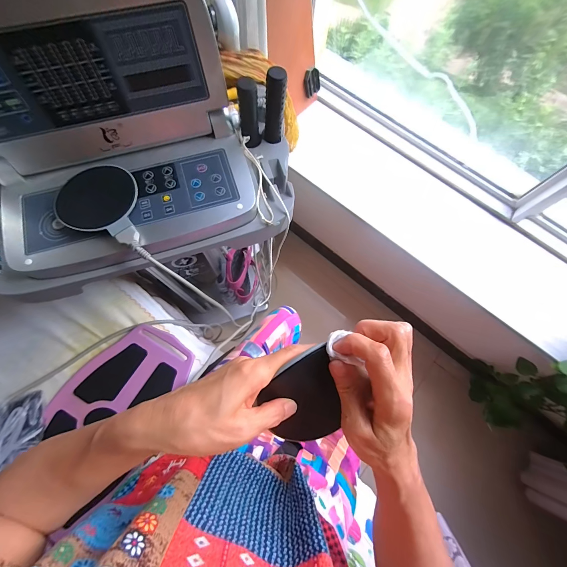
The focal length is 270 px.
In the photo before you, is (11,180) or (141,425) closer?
(141,425)

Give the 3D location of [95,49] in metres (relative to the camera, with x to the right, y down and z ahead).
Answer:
(-0.220, -0.274, 0.321)

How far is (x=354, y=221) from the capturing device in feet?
3.44

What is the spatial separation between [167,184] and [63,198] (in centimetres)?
13.9

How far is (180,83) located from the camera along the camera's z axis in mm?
371

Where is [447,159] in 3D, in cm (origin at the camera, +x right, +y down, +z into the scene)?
(50.4, -38.1, 84.6)

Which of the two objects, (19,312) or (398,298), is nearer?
(19,312)

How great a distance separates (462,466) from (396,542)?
995mm

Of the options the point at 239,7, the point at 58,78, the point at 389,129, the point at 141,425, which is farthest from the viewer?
the point at 389,129

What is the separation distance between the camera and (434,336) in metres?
1.05

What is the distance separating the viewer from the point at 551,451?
0.96 m

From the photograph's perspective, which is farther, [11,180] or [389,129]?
[389,129]

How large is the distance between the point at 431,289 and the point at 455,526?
88.7 centimetres

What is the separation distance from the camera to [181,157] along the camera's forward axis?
423mm

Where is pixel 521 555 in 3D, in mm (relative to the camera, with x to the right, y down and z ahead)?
(790, 906, 913)

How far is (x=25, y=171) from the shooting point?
1.284 feet

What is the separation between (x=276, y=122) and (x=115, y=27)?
223 mm

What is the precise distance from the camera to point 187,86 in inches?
14.79

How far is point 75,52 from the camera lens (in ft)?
1.05

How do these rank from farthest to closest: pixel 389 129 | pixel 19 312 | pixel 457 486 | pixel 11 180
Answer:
1. pixel 457 486
2. pixel 389 129
3. pixel 19 312
4. pixel 11 180

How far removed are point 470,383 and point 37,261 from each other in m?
1.22

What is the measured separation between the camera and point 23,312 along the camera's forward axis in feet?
1.94

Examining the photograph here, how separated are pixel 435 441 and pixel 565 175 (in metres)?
0.95
